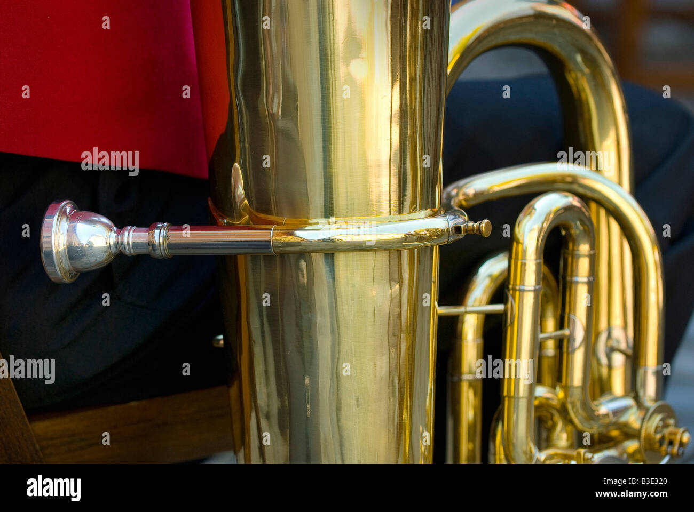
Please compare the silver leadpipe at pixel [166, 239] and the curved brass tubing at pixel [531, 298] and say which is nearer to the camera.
the silver leadpipe

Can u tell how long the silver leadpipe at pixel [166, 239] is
8.0 in

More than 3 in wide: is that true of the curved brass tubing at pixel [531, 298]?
no

